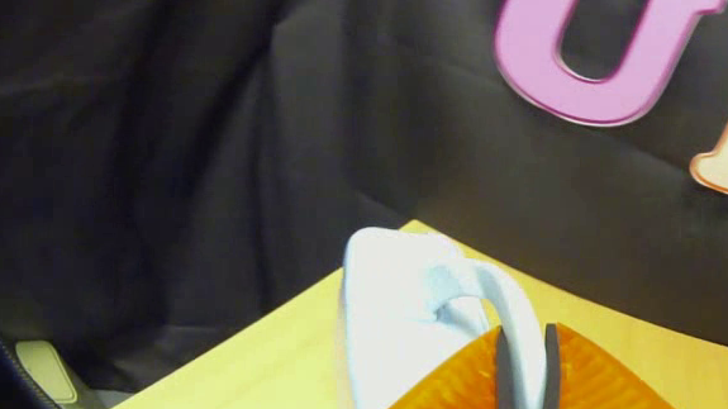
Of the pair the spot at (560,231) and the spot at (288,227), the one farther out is the spot at (288,227).
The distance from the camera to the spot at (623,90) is 45.5 cm.
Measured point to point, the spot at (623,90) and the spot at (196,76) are 73.9 cm apart.
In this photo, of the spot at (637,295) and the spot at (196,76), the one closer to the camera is the spot at (637,295).
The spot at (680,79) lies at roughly 40.2 cm from the camera.
